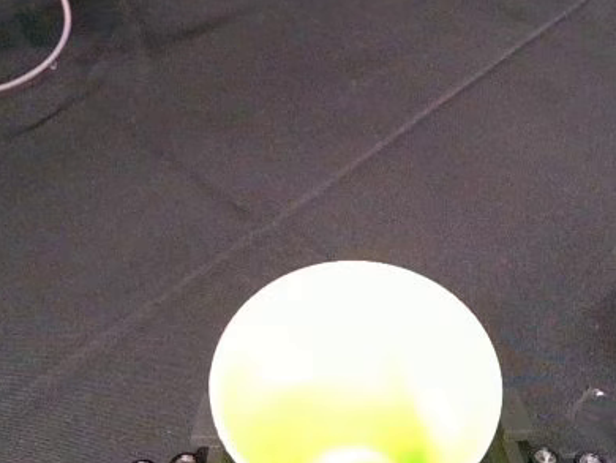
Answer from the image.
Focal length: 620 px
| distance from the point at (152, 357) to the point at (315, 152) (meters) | 0.129 |
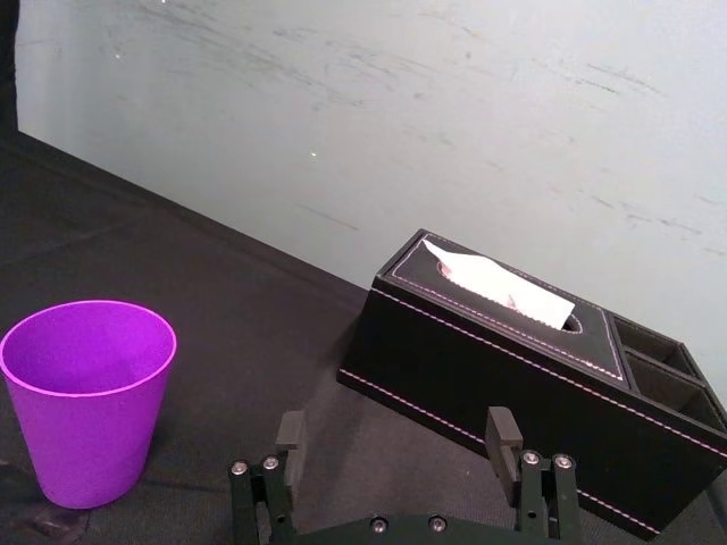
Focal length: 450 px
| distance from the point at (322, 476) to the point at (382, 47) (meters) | 0.577 |
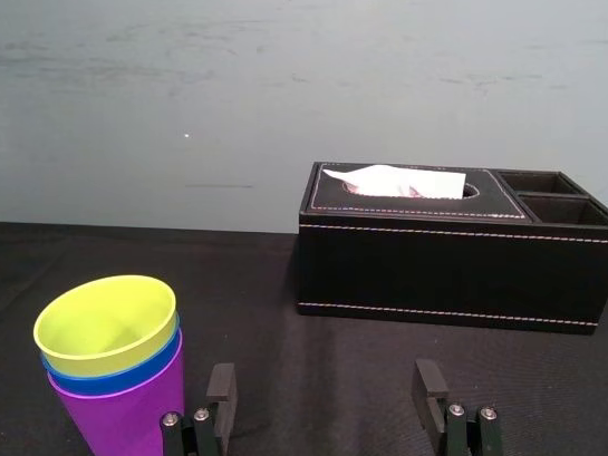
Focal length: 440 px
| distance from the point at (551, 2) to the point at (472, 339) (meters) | 0.510 |
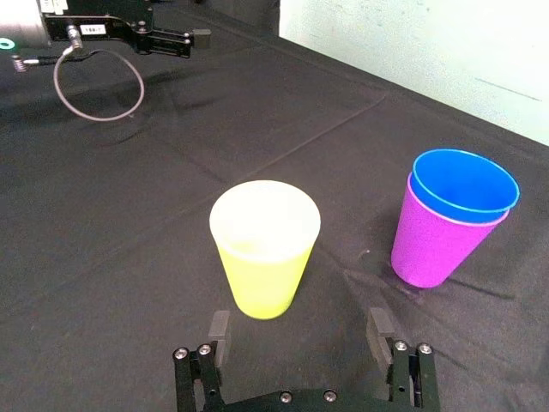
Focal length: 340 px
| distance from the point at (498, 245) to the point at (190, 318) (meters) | 0.270 |
